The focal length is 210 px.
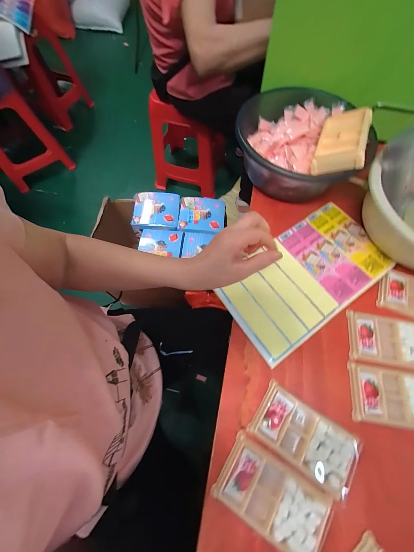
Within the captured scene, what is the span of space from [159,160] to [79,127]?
863 mm

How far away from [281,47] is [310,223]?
365 mm

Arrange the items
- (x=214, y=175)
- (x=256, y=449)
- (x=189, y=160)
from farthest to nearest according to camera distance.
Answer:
(x=189, y=160) → (x=214, y=175) → (x=256, y=449)

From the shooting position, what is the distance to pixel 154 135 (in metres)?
1.06

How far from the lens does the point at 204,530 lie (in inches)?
10.20

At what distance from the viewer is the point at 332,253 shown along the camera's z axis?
16.38 inches

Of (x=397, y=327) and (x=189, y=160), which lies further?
(x=189, y=160)

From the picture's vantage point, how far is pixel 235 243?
0.28 meters

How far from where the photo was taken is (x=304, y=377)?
1.186ft

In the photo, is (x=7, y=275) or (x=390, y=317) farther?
(x=390, y=317)

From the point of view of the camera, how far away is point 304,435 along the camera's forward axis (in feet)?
0.99

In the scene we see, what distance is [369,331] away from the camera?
35.3 cm

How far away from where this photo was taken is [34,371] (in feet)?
0.59

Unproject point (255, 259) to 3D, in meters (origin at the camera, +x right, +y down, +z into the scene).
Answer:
(0.063, -0.022, 0.277)

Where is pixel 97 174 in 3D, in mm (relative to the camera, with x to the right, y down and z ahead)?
(-876, -807, 1702)

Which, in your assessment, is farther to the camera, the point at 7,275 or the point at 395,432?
the point at 395,432

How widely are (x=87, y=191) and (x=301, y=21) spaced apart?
176.7cm

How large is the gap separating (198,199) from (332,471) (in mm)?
775

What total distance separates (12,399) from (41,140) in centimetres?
150.7

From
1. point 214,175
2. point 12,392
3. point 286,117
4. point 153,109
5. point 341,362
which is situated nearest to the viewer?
point 12,392

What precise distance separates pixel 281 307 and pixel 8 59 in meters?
1.80

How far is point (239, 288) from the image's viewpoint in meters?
0.40

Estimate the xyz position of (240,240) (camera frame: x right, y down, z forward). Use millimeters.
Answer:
(44, -47, 280)
